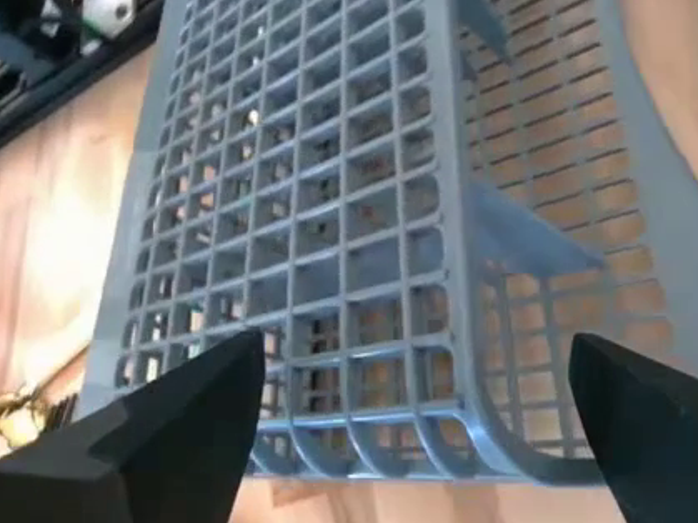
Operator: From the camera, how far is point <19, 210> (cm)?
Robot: 39.6 centimeters
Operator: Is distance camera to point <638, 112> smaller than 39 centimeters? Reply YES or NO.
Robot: YES
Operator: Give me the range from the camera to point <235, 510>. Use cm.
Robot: 21.9 centimeters
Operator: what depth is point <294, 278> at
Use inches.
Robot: 5.0 inches
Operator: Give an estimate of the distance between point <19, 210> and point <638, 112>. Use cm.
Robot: 39.8 centimeters
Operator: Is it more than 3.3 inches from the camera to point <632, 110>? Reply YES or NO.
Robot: YES
